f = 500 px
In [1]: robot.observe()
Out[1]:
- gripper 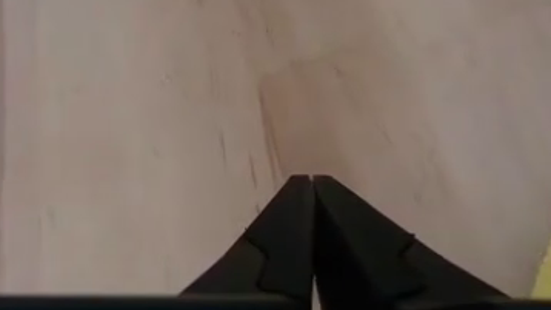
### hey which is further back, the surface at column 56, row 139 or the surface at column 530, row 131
surface at column 56, row 139

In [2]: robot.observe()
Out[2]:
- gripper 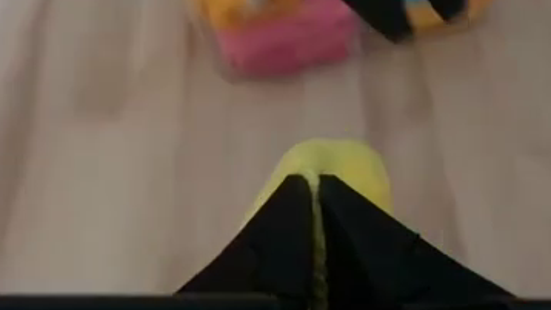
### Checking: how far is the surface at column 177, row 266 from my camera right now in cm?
32.2

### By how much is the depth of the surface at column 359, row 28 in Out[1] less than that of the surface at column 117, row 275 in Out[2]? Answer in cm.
16.1

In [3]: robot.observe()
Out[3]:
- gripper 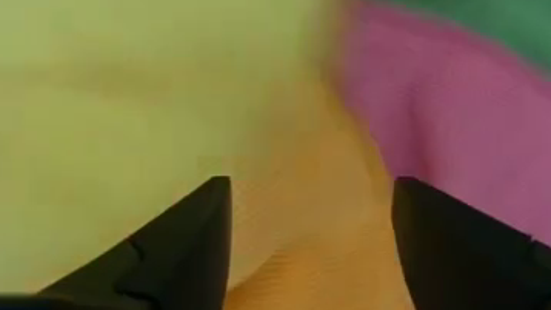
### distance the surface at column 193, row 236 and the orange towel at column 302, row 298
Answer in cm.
9.2

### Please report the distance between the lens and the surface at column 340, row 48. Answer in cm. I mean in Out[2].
37.8

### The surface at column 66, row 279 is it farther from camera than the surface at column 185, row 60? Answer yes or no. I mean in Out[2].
no

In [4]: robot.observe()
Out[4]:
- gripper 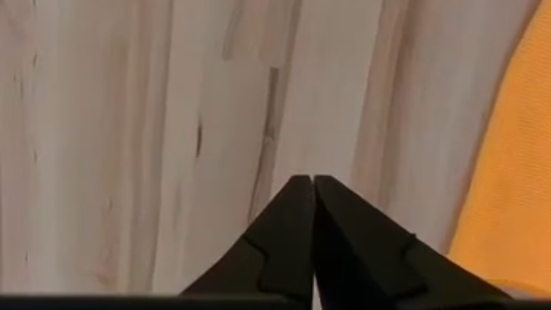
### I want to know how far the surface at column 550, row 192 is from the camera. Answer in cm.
25.4

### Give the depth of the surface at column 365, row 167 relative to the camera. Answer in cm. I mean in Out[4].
28.4

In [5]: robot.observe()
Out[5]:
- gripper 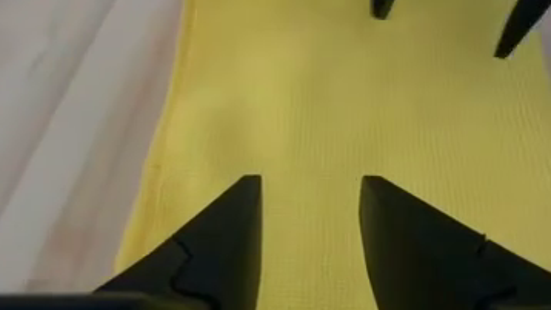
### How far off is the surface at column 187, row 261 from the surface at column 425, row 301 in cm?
3.5

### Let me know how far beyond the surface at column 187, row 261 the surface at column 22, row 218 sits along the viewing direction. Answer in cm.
11.9

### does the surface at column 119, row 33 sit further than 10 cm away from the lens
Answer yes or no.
yes

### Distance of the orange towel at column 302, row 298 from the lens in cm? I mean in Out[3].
16.0

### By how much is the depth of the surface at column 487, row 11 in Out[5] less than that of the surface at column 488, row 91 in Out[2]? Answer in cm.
14.2

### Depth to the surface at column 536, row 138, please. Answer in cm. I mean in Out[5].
19.0

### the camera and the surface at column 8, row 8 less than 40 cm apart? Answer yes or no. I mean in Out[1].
yes

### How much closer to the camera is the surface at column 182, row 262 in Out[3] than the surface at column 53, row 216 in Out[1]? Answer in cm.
11.0

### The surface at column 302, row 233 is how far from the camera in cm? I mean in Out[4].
7.7

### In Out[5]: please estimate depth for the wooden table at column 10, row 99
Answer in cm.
21.8

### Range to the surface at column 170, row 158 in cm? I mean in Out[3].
16.6

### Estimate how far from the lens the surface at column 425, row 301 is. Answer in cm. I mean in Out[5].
7.5

